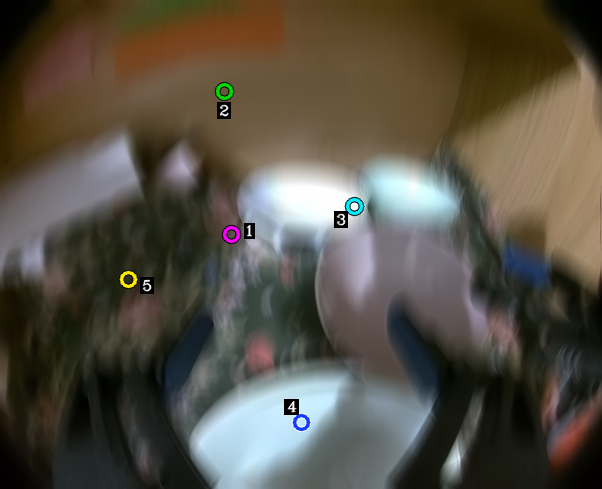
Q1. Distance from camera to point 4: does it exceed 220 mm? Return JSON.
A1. {"estimate": false}

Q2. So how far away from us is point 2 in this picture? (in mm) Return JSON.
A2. {"estimate_mm": 223}

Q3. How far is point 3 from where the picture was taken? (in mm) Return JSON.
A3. {"estimate_mm": 261}

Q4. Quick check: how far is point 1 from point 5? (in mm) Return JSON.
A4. {"estimate_mm": 141}

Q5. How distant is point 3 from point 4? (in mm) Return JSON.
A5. {"estimate_mm": 225}

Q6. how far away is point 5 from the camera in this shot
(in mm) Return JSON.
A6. {"estimate_mm": 213}

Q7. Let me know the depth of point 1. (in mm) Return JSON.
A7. {"estimate_mm": 267}

